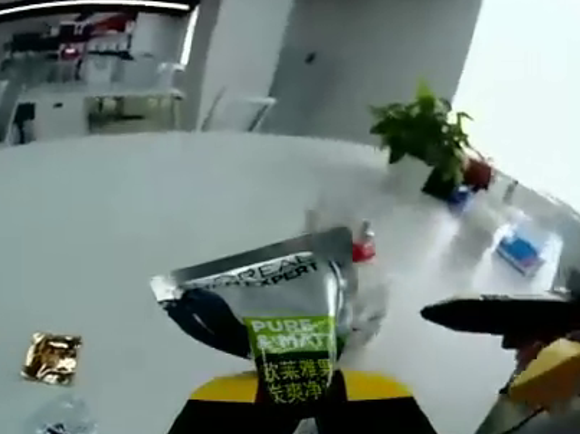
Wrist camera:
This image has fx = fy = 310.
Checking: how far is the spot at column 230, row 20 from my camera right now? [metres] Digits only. 2.26
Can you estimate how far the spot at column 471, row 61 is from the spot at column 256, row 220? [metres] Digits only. 2.42
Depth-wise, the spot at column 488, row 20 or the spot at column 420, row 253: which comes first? spot at column 420, row 253
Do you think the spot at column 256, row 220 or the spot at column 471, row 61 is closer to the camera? spot at column 256, row 220
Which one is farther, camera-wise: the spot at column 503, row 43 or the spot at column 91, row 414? spot at column 503, row 43
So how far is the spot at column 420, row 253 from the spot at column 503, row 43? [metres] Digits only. 2.30
